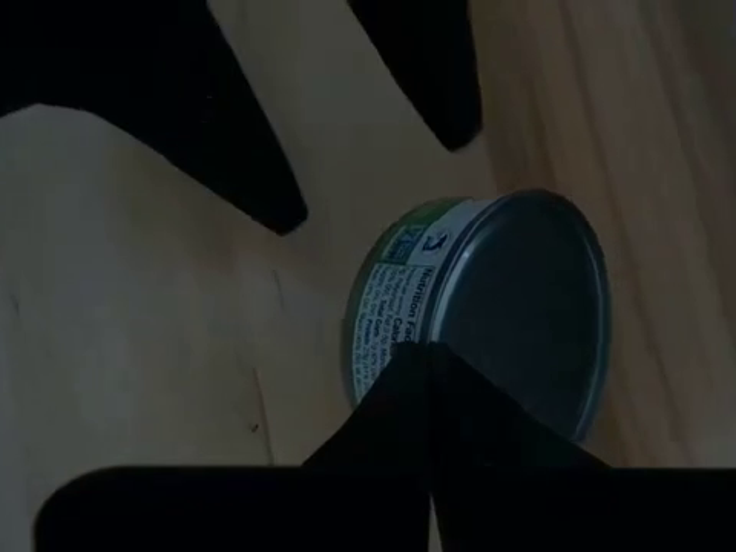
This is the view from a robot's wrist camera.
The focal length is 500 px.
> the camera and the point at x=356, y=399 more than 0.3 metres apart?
no
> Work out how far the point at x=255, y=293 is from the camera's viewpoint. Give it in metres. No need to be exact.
0.20 metres
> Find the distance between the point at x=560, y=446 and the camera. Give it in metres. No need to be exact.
0.06 metres
